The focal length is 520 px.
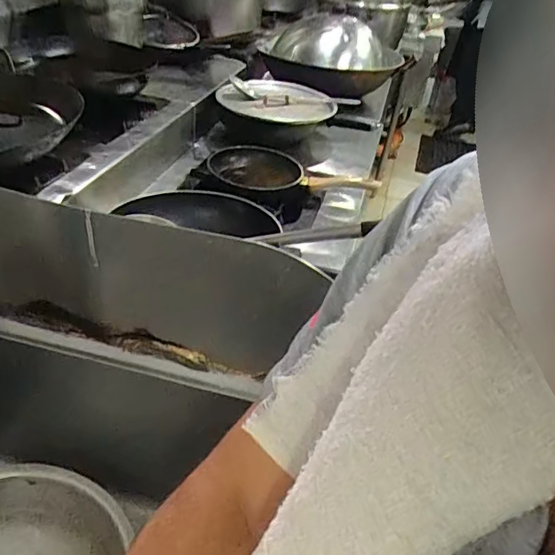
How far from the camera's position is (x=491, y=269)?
16.5 cm

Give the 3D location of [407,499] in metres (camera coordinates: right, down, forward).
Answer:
(0.045, 0.078, 0.182)

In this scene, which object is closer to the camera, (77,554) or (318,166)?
(77,554)

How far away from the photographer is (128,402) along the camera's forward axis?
2.746 ft

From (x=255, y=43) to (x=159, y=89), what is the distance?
466 millimetres

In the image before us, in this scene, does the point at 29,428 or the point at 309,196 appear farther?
the point at 309,196

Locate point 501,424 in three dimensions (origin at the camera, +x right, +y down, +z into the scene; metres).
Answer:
(0.071, 0.047, 0.165)

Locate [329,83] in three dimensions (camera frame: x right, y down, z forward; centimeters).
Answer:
(14.6, -53.7, 145.2)

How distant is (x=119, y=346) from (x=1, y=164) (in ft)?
1.082

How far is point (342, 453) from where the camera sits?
0.202 meters

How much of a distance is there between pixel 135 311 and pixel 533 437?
54.2 centimetres

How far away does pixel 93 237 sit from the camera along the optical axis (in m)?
0.564

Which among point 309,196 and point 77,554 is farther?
point 309,196

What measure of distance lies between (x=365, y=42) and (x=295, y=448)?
1.620 meters

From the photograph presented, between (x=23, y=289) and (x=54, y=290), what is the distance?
0.046m

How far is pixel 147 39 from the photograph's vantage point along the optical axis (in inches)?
55.72

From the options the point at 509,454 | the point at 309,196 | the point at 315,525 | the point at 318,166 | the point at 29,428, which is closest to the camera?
the point at 509,454

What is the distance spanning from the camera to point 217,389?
64.2 cm

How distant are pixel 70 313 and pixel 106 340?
0.187 ft

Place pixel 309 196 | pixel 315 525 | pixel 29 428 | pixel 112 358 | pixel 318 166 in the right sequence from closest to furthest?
pixel 315 525 < pixel 112 358 < pixel 29 428 < pixel 309 196 < pixel 318 166

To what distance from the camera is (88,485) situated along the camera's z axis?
2.259ft

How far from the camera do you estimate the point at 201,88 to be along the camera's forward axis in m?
1.335

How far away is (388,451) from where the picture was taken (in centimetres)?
18.6
